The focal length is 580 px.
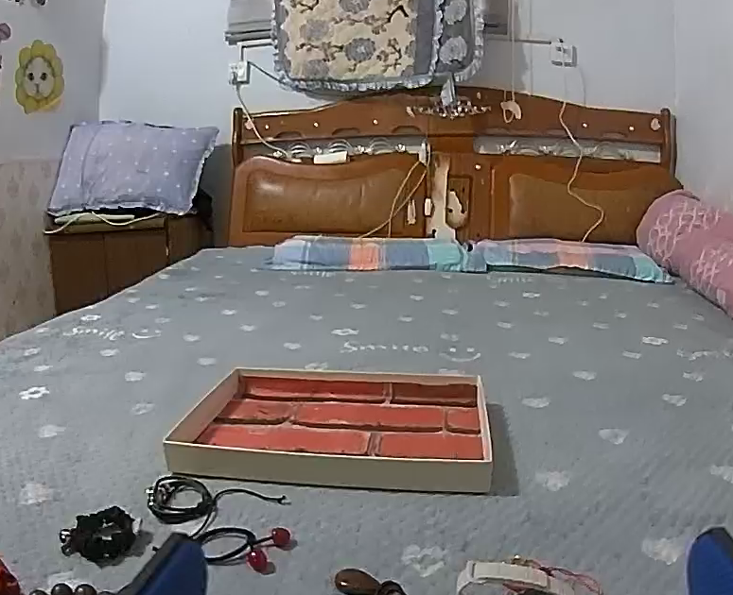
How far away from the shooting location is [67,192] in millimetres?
2138

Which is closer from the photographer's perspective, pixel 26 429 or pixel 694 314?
pixel 26 429

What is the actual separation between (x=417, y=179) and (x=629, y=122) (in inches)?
35.33

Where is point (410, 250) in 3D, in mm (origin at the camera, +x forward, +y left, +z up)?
(1824, -134, 147)

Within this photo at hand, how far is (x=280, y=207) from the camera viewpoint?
7.318 feet

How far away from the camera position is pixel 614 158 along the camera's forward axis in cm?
213.1

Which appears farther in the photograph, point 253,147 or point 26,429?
point 253,147

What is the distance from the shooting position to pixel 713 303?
4.443 ft

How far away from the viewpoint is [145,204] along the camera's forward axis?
6.855ft

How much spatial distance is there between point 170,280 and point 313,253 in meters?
0.461

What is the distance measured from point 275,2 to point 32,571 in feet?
7.497

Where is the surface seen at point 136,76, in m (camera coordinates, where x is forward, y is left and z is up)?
(2.406, 1.072, 1.024)

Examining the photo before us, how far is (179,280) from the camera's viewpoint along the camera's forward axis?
165.6cm

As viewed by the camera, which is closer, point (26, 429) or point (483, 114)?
point (26, 429)

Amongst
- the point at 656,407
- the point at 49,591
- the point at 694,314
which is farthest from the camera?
the point at 694,314

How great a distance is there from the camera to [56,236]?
2.143 m

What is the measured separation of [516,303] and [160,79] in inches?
76.50

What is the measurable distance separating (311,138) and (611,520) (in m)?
2.090

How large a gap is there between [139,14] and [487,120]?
1.673 m

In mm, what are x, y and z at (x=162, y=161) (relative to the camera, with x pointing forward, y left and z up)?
(2140, 801, 540)

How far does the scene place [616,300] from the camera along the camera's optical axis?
54.54 inches

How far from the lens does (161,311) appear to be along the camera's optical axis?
4.129ft

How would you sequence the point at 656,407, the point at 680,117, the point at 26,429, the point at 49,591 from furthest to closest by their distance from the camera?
the point at 680,117
the point at 656,407
the point at 26,429
the point at 49,591
